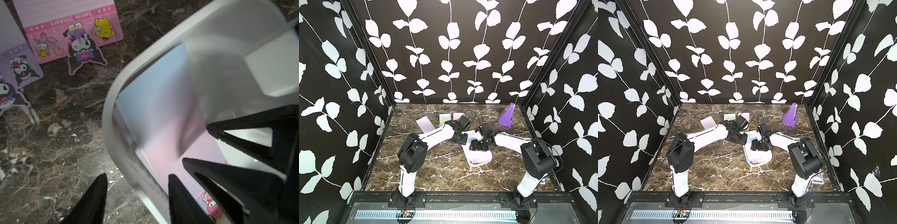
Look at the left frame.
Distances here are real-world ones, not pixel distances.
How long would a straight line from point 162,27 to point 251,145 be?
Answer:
15 centimetres
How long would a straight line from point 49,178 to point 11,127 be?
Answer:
7 centimetres
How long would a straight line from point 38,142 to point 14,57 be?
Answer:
9 centimetres
